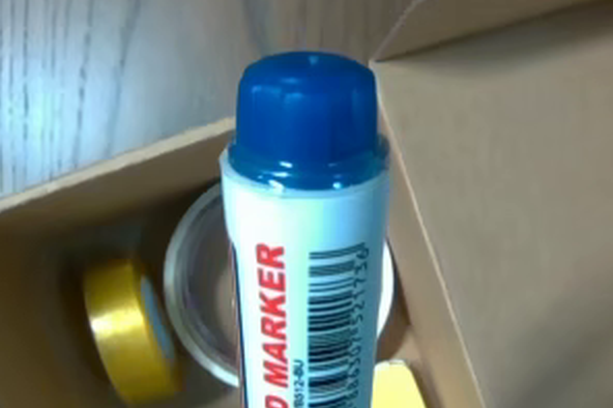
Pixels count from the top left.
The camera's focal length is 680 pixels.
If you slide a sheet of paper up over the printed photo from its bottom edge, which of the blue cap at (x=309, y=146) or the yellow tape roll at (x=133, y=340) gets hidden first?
the yellow tape roll
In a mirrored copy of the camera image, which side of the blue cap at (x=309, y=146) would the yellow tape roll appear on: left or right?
right
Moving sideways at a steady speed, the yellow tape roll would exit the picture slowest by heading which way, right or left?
right
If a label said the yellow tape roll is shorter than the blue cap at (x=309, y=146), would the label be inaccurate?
yes
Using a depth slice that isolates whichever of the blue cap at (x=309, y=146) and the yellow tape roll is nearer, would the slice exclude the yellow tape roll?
yes
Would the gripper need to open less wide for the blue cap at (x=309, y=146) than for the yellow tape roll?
yes
